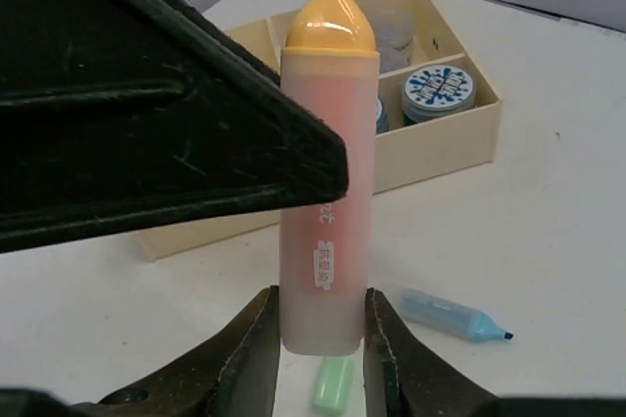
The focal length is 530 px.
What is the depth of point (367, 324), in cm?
12.5
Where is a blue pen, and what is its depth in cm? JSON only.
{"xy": [446, 317], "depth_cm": 39.1}
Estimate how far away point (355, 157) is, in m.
0.13
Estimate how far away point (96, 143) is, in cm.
9.1
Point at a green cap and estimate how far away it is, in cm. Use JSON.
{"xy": [337, 368], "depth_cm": 37.5}
